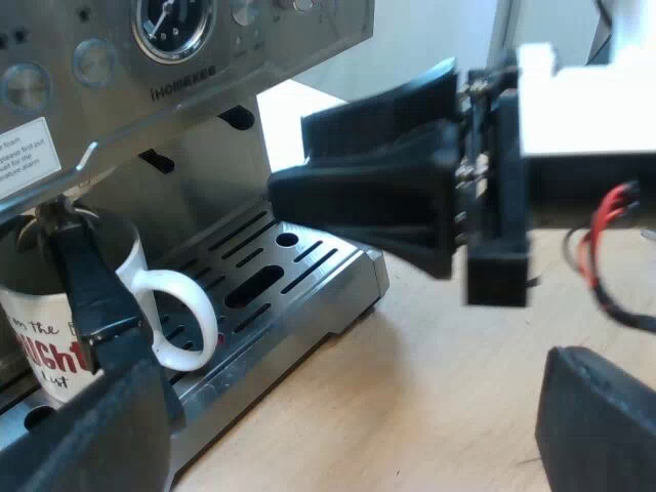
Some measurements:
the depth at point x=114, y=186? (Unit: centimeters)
41.4
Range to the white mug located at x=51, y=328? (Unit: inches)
13.1
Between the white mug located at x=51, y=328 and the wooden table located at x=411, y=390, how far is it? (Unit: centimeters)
25.4
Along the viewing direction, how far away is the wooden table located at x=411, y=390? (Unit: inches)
18.4
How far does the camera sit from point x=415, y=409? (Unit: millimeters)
453
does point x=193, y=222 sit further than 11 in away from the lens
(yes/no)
Yes
